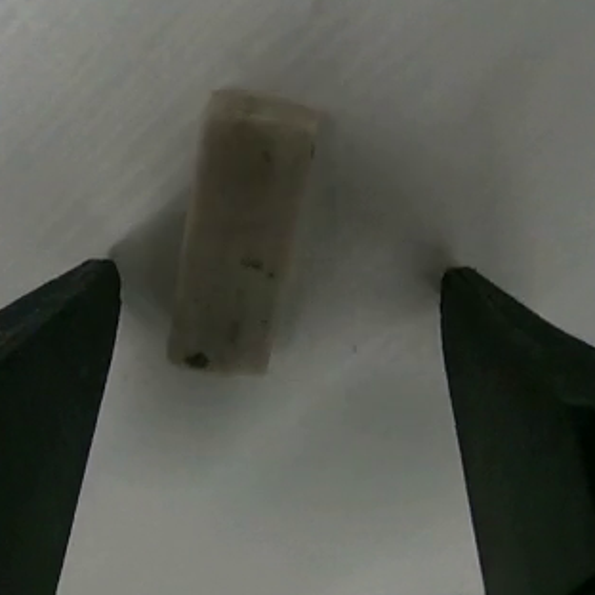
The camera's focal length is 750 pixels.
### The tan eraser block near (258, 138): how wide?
~1.9 centimeters

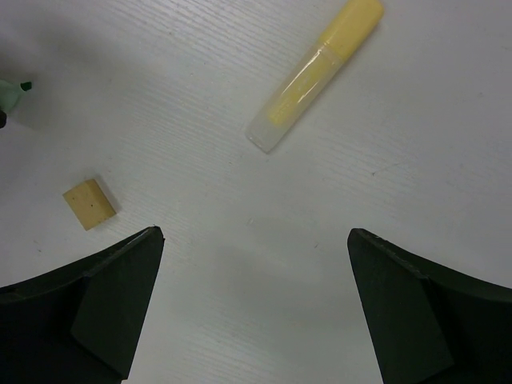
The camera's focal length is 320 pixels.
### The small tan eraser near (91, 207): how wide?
~2.4 centimeters

